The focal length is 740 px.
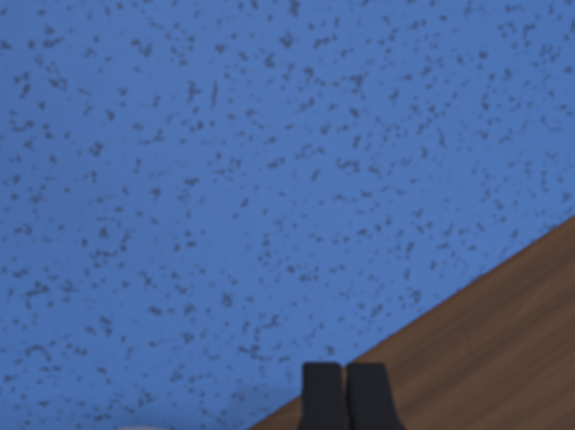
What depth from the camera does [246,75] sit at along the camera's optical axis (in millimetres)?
155

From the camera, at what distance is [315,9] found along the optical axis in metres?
0.154

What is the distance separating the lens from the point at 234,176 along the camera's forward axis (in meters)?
0.162

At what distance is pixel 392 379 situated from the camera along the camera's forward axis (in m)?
0.198

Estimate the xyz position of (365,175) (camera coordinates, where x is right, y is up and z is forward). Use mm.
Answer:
(18, 9, 173)

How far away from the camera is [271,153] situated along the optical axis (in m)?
0.163

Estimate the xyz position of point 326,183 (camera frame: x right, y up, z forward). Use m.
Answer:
(0.009, 0.007, 0.170)

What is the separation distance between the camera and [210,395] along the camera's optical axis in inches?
7.16

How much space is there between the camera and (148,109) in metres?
0.151

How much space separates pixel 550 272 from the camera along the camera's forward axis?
0.202 metres

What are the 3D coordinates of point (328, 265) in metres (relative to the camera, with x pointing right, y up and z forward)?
(0.010, -0.012, 0.179)

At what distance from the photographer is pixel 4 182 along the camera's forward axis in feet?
0.482
